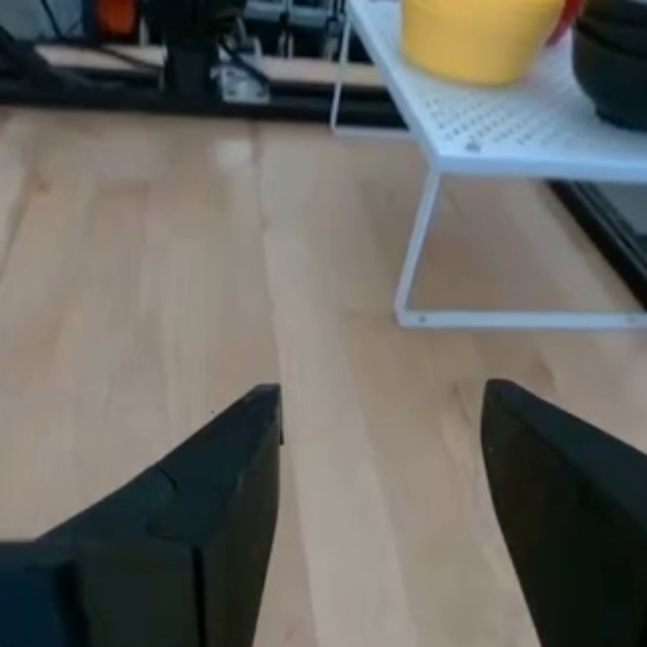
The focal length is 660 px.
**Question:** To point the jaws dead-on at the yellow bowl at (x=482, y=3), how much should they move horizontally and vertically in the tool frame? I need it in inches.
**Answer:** It's 3.9 inches to the right and 3.3 inches up.

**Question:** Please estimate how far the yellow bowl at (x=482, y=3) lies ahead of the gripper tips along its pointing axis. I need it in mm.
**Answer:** Approximately 370 millimetres.

